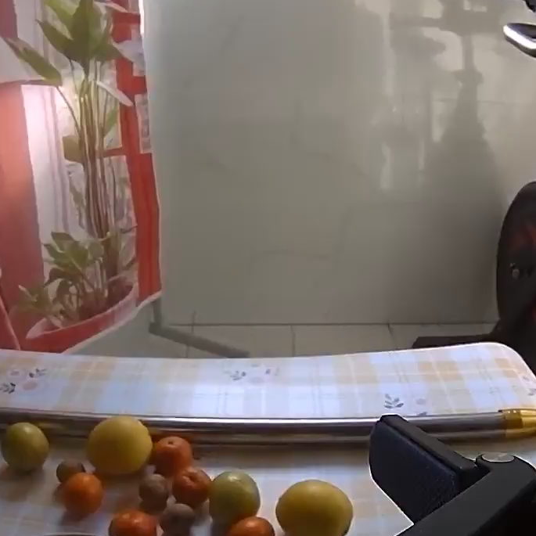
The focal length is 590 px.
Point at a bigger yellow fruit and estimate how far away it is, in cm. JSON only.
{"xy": [120, 446], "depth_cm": 51.8}
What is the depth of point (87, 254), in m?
1.319
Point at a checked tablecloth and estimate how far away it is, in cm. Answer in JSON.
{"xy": [285, 379], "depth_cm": 67.1}
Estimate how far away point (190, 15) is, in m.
1.416
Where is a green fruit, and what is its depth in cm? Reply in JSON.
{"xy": [25, 446], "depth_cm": 53.0}
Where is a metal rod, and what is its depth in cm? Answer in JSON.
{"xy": [206, 422], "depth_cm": 55.9}
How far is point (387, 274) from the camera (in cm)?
164.7
